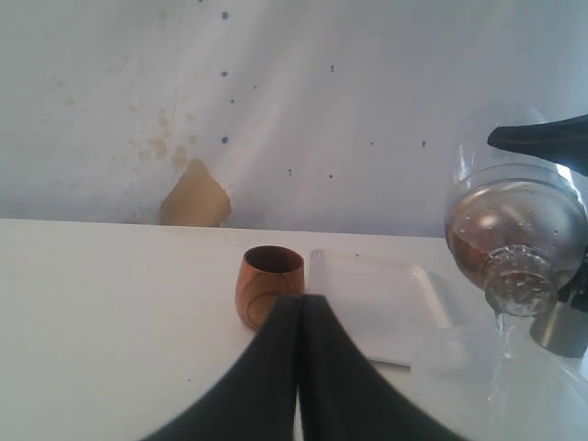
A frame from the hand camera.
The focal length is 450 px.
Q: How far away from the viewer does the point at <224, 198> sit? Answer in centimetres. Just the number.
A: 63.5
Q: How far away from the viewer does the point at <281, 219> sit? Answer in centimetres. Just the number.
A: 66.1
Q: How far away from the viewer does the white tray at <367, 286> sit? Answer in centimetres. Just the number.
A: 52.1
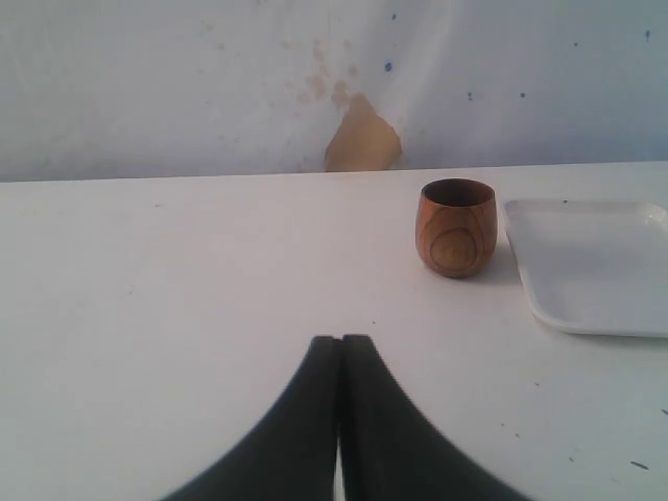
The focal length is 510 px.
Q: How far away from the viewer does the point at <133, 222> sit? Answer in centimetres. Just the number.
A: 61.8
Q: How far away from the viewer does the point at <235, 171> sit? Answer in centimetres. Just the number.
A: 77.0
Q: How far away from the viewer does the wooden cup at <456, 225> sit? Answer in centimetres. Just the number.
A: 45.3
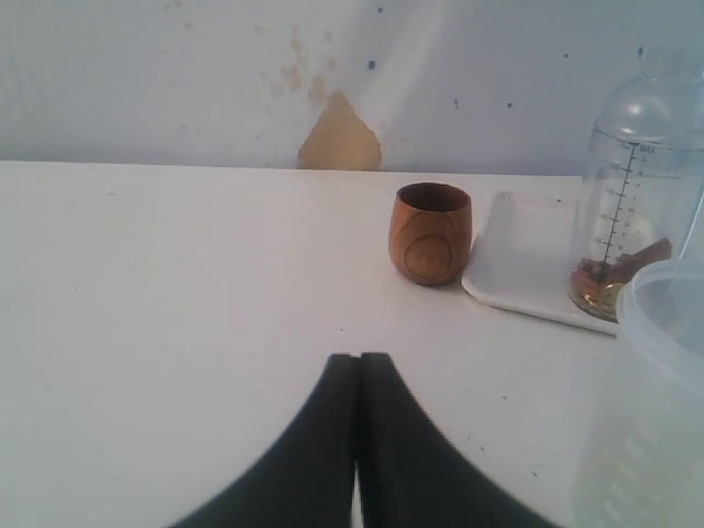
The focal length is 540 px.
Q: How far away from the viewer does the wooden cup at <429, 231> sit? Answer in centimetres. Just the number.
A: 39.4
Q: How far away from the viewer does the jug at <649, 408> sit? Answer in centimetres. Just the number.
A: 20.8
Q: How far away from the viewer does the point at <354, 306> sit? Answer in centimetres. Just the number.
A: 39.2
